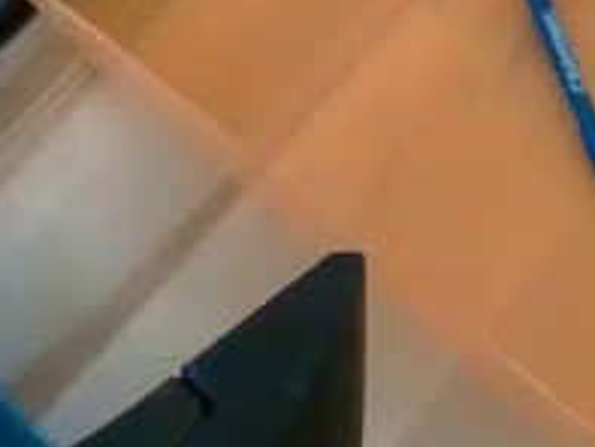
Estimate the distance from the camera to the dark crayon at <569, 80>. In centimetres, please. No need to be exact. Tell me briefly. Looks like 33 centimeters.
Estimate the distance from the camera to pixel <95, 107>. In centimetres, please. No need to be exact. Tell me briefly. Looks like 33 centimeters.
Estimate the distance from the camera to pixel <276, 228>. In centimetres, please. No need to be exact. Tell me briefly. Looks like 32 centimeters.
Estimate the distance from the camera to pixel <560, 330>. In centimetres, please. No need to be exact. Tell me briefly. Looks like 31 centimeters.
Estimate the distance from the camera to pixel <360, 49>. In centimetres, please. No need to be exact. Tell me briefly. Looks like 34 centimeters.
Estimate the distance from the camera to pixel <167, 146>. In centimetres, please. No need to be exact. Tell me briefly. Looks like 33 centimeters.
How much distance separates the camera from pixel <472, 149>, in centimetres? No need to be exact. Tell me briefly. Roughly 33 centimeters.
